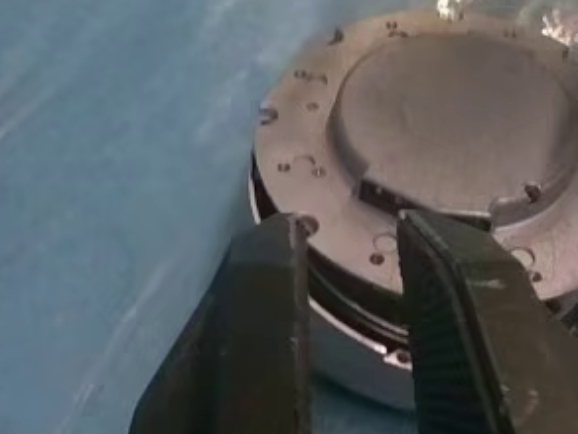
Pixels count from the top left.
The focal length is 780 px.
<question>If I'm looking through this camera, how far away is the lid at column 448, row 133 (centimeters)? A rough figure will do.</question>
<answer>17 centimeters</answer>
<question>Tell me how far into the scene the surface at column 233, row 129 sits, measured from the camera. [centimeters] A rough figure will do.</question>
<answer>23 centimeters</answer>
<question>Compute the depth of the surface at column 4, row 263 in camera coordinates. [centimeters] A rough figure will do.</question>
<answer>20 centimeters</answer>
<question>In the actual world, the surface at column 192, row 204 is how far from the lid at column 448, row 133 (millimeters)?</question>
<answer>77 millimeters</answer>
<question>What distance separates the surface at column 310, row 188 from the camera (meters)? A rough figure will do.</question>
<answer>0.17 meters</answer>
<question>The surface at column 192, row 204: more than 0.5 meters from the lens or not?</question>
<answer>No</answer>
